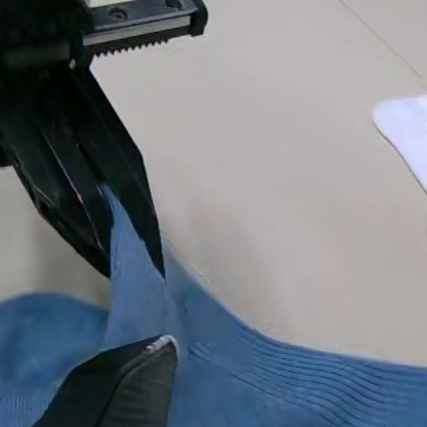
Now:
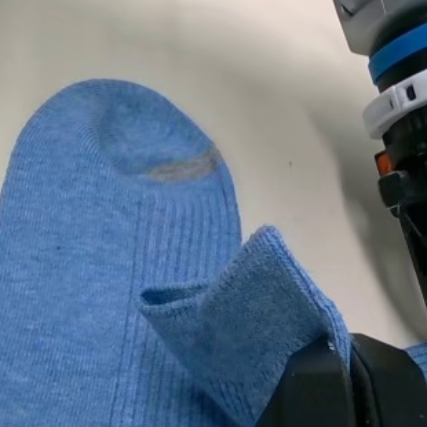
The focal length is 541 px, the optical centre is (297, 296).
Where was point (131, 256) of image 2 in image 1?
out of view
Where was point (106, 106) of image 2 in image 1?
[12, 324]
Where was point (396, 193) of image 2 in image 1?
moved
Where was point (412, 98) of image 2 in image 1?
moved
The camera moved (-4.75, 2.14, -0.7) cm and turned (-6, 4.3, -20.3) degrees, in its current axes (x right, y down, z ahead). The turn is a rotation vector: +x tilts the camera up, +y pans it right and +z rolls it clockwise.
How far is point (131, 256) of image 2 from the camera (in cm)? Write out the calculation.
In image 1: out of view, so can't triangulate
Estimated depth: about 17.0 cm
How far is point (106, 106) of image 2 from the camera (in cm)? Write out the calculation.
In image 1: (12, 324)
Lens distortion: small
Corrected for the turn = (12, 324) rotated by (6, -4.3, 20.3) degrees = (-26, 155)
Disparity in x = -26 - 106 = -132 px
Pixels from centre = -26 - 297 = -323 px
Depth = (focal length * move right - pixels from centre * move ahead) / disparity = (541 * (-4.75) - (-323) * (-0.7)) / (-132) = (-2569.75 - 226.1) / (-132) = -2795.85 / (-132) = 21.2 cm
